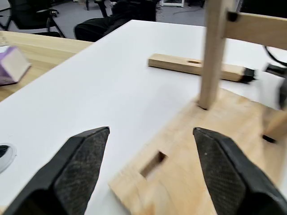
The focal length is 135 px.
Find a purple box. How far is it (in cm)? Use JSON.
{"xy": [11, 67], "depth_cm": 33.1}
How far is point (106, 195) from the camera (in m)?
0.159
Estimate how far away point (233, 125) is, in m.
0.189
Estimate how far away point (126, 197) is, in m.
0.142
